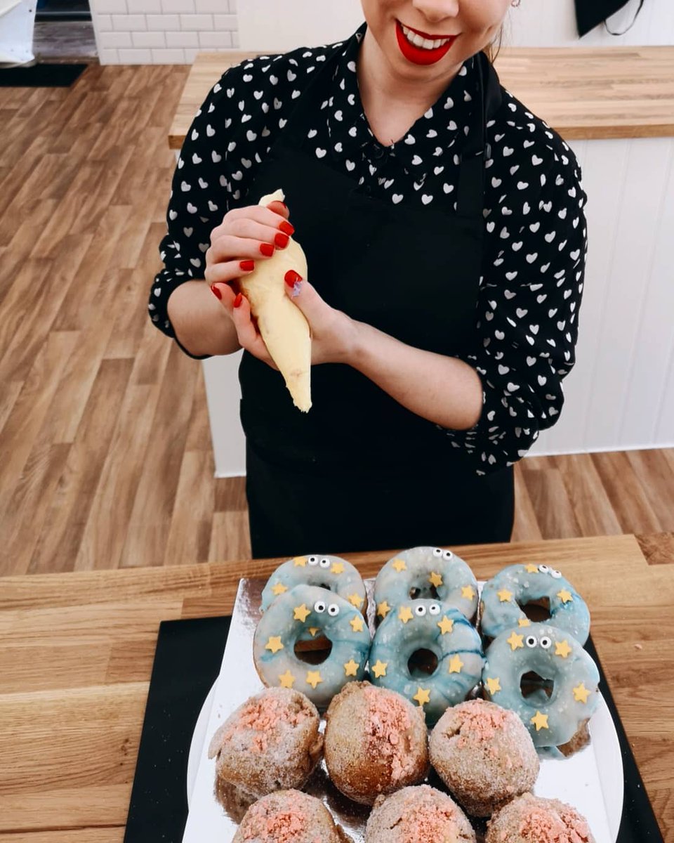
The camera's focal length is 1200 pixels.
* **farther from lens, the black apron or the blue glazed donut near <442, 646>:** the black apron
* **range to the black blouse with white hearts:** 117.8 cm
* **lens-to-shirt collar distance:** 117.2 cm
* **pixel <335, 501> z-depth:** 135.8 cm
* **pixel <309, 128> depth:** 119.3 cm
* **measured distance the black apron near <354, 417> to the black blouse with white hearts near <412, 178>:** 26.1 cm
